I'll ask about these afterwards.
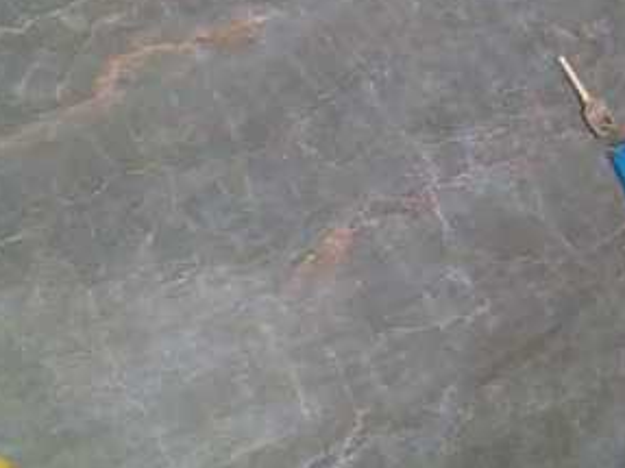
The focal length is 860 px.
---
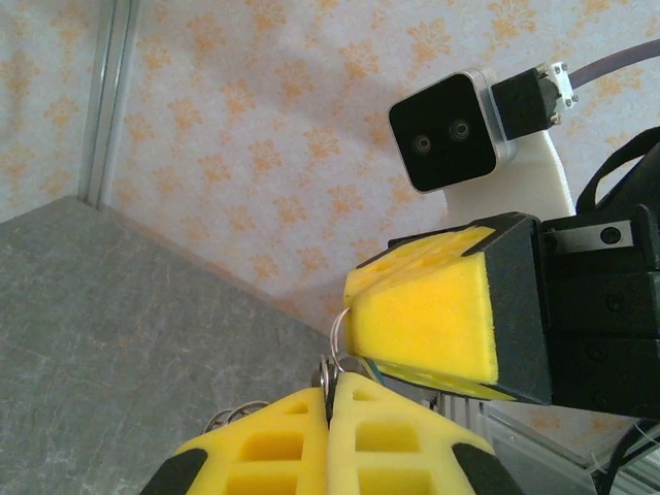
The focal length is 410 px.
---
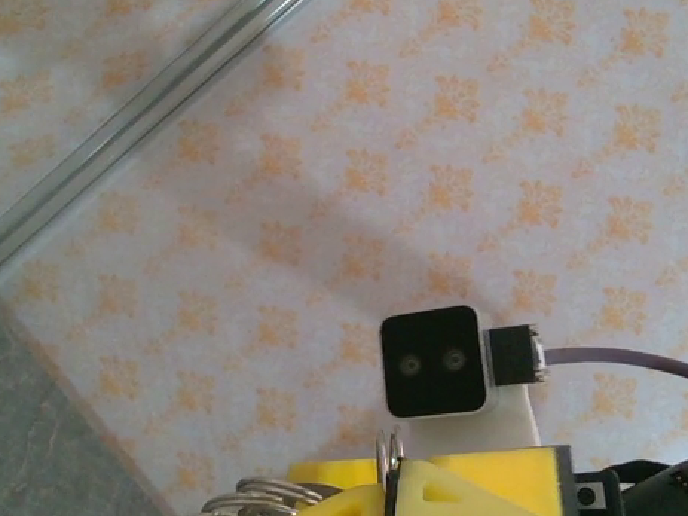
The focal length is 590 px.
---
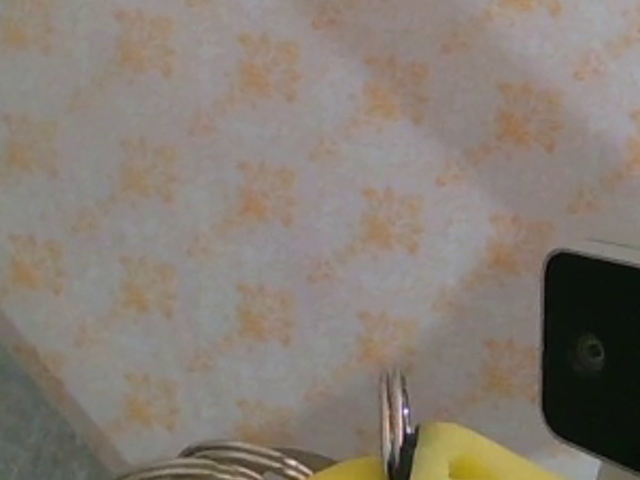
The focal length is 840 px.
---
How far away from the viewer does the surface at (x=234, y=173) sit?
62.7 cm
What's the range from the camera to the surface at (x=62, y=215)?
66.9 cm
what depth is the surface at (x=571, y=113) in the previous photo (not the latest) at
59.7 cm
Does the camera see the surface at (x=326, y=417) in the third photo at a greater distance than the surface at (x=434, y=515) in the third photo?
yes
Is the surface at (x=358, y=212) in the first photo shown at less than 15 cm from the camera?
no
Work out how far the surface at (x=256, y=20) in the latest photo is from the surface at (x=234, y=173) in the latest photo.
11.4 cm
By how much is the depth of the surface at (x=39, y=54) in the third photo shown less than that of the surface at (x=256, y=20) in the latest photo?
10.0 cm
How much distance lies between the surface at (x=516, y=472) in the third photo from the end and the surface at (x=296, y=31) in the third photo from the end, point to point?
73.9 cm
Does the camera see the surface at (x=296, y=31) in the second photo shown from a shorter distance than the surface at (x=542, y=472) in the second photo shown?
yes
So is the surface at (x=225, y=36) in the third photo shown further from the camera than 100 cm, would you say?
no
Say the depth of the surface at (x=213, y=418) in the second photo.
47.9 cm
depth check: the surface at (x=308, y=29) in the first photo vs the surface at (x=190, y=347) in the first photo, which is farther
the surface at (x=308, y=29) in the first photo
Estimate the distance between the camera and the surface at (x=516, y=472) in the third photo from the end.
63.7 cm
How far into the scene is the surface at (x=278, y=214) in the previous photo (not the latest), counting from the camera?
65.1 cm
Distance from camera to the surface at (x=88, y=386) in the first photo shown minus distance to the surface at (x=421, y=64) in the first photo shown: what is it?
-12.0 cm
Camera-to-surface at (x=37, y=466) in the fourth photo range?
60.8 cm
